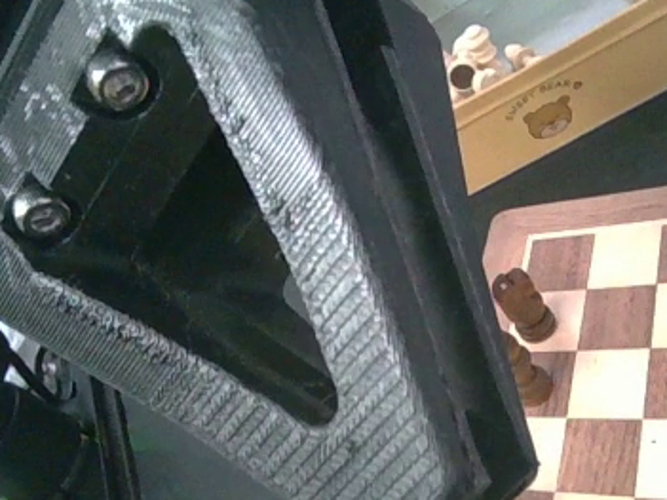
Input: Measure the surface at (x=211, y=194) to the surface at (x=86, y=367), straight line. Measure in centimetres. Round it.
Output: It comes to 4 centimetres.
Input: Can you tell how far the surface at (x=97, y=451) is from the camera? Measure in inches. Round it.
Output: Maybe 18 inches.
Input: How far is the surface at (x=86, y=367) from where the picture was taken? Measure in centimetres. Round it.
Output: 10 centimetres, roughly.
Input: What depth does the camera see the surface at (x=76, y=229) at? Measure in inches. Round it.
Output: Roughly 4 inches from the viewpoint.
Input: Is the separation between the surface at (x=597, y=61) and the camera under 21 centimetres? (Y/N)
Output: N
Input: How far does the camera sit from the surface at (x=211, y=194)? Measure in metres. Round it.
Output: Maybe 0.13 metres.
